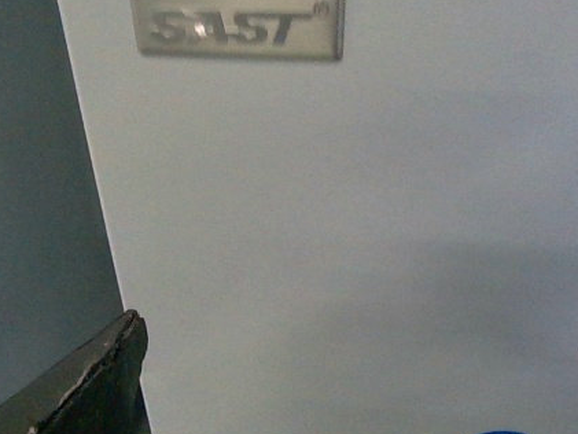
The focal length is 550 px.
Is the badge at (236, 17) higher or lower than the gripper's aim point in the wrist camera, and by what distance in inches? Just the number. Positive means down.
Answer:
-1.5
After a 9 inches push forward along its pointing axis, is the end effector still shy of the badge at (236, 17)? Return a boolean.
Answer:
False
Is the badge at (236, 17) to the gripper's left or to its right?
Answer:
left
